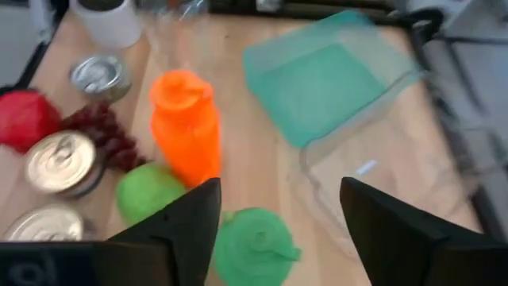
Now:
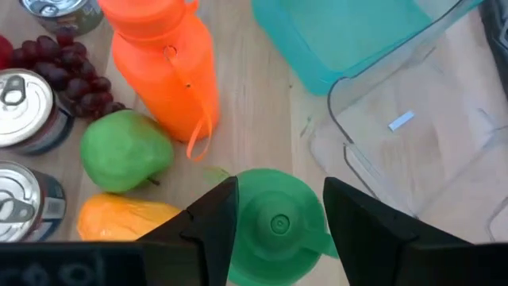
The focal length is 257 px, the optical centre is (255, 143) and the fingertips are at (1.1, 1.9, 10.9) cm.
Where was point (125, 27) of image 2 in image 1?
[165, 113]
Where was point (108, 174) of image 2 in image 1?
[139, 212]
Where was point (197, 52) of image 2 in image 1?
[209, 125]
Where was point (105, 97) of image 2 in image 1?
[133, 152]
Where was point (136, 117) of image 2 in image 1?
[160, 170]
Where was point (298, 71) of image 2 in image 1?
[282, 131]
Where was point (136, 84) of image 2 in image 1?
[165, 147]
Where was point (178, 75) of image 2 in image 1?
[195, 142]
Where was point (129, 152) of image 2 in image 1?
[155, 195]
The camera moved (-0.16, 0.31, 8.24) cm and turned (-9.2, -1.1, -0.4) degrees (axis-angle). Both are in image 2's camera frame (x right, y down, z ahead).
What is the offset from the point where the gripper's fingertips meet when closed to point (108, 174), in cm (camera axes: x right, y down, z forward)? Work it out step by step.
Match in image 1: (139, 212)
Lens distortion: small
Without the rotation = (139, 212) rotated by (9.2, 1.1, 0.4) degrees = (148, 168)
Shift in x = 148 − 108 = 40 px
Pixels from centre = 148 − 255 = -107 px
Depth = (focal length × move right − pixels from centre × move ahead) ÷ shift = (257 × (-0.16) − (-107) × 8.24) ÷ 40 = (-41.12 − (-881.68)) ÷ 40 = 840.56 ÷ 40 = 21.0 cm
Right of the camera = (x − centre x) × depth ÷ focal length = (108 − 255) × 21.0 ÷ 257 = -12.0 cm
Down from the camera = (y − centre y) × depth ÷ focal length = (174 − 143) × 21.0 ÷ 257 = 2.5 cm
Offset = (right, down, depth) − fingertips = (-12.0, 2.5, 21.0) − (1.1, 1.9, 10.9) = (-13.1, 0.6, 10.1) cm
Between the fingers? no
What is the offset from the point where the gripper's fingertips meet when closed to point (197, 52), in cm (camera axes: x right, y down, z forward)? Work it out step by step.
Match in image 1: (209, 125)
Lens distortion: small
Without the rotation = (209, 125) rotated by (9.2, 1.1, 0.4) degrees = (213, 83)
Shift in y = 83 − 52 = 31 px
Pixels from centre = 83 − 143 = -60 px
Depth = (focal length × move down − pixels from centre × move ahead) ÷ shift = (257 × 0.31 − (-60) × 8.24) ÷ 31 = (79.67 − (-494.4)) ÷ 31 = 574.07 ÷ 31 = 18.5 cm
Right of the camera = (x − centre x) × depth ÷ focal length = (197 − 255) × 18.5 ÷ 257 = -4.2 cm
Down from the camera = (y − centre y) × depth ÷ focal length = (52 − 143) × 18.5 ÷ 257 = -6.6 cm
Offset = (right, down, depth) − fingertips = (-4.2, -6.6, 18.5) − (1.1, 1.9, 10.9) = (-5.3, -8.5, 7.6) cm
Between the fingers? no
